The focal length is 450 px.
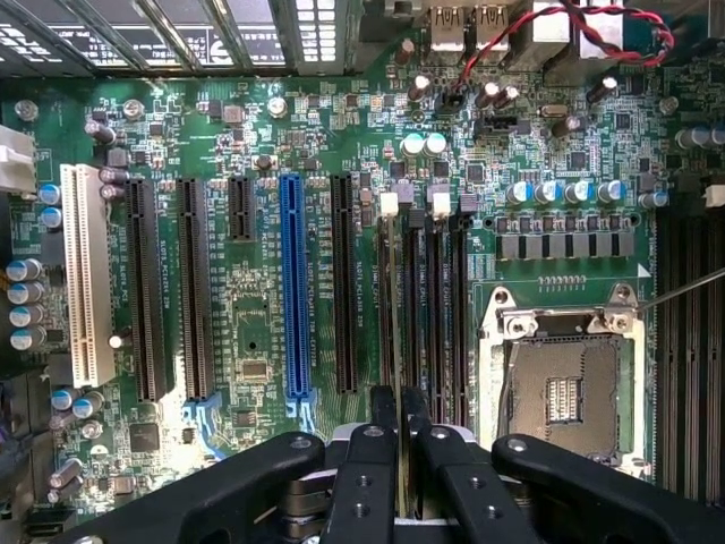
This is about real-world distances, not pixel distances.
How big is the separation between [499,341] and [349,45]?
13.5cm

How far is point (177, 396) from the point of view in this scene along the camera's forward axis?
189 mm

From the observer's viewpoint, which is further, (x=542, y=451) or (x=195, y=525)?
(x=542, y=451)

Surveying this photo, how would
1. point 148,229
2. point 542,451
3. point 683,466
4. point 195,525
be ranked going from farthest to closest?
point 683,466
point 148,229
point 542,451
point 195,525

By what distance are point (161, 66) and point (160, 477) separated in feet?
0.565

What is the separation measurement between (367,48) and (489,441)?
0.584ft

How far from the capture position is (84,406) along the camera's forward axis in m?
0.179

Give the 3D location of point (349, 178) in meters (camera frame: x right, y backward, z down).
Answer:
(-0.005, -0.182, -0.040)

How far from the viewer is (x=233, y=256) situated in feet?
0.618

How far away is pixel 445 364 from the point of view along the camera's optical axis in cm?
19.4

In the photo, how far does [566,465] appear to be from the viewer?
9.4cm

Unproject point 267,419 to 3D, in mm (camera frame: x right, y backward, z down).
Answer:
(-41, -193, 62)

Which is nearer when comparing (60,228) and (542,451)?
(542,451)

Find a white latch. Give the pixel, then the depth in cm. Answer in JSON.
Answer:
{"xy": [389, 203], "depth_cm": 17.3}

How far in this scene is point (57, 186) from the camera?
0.587 feet

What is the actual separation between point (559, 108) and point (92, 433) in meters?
0.242

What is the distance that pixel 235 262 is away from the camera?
189 millimetres

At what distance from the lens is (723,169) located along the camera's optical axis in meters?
0.200
